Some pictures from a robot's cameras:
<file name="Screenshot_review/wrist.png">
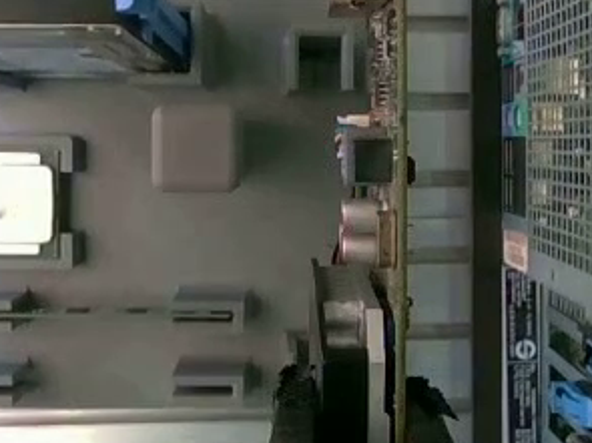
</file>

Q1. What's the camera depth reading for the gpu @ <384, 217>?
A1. It's about 14.8 cm away.

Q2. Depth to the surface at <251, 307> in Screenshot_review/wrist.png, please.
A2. Its depth is about 40.8 cm.

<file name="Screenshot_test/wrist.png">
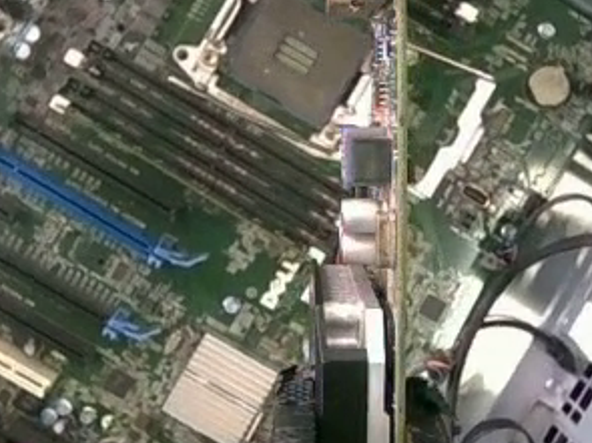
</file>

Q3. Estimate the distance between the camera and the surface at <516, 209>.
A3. 38.7 cm.

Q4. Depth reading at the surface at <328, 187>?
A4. Close to 38.4 cm.

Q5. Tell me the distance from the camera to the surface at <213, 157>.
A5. 38.4 cm from the camera.

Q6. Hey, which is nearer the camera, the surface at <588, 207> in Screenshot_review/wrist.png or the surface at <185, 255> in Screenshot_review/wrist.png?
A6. The surface at <588, 207> in Screenshot_review/wrist.png is closer to the camera.

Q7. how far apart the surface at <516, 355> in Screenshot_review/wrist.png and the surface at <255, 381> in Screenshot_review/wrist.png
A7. Somewhere around 13.2 cm.

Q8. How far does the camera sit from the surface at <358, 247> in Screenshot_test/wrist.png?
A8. Depth: 15.3 cm.

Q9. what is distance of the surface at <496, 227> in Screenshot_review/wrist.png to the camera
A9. Looks like 39.0 cm.

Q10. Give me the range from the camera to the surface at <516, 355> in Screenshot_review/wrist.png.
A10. Looks like 39.8 cm.

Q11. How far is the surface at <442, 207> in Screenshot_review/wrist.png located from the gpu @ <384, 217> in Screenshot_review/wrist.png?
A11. 26.7 cm

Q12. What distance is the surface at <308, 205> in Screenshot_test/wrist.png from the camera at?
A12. That's 38.4 cm.

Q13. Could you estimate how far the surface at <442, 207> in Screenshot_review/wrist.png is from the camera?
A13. The depth is 40.8 cm.

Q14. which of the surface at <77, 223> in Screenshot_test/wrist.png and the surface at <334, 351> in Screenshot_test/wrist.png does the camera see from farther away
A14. The surface at <77, 223> in Screenshot_test/wrist.png is deeper.

